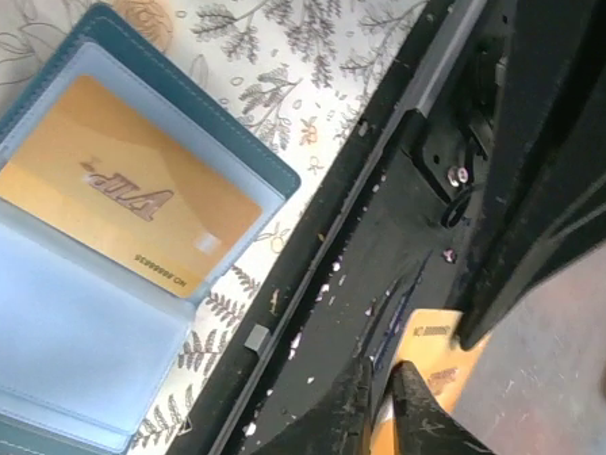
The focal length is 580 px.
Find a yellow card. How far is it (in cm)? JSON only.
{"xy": [100, 176], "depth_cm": 21.5}
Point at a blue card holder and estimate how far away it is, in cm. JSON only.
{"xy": [4, 345], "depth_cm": 20.4}
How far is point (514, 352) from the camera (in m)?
0.472
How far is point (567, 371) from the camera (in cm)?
54.4
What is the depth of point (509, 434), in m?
0.472
